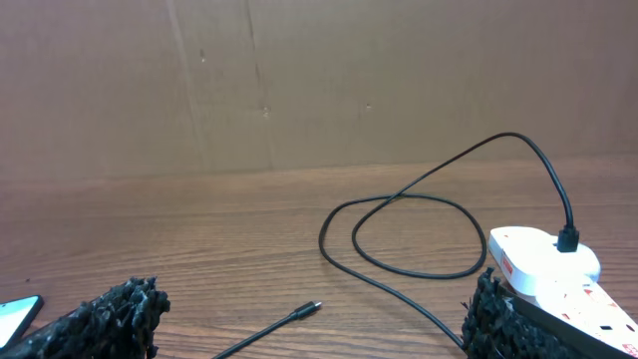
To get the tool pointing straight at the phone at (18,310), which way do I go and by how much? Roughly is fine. 0.33 meters to the left; 0.21 meters down
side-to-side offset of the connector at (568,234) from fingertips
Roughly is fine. 0.22 meters to the right
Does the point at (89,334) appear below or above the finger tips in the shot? below
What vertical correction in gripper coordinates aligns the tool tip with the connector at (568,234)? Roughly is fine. 0.09 meters down
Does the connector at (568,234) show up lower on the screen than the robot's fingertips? no
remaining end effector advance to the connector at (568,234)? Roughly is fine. 0.16 meters
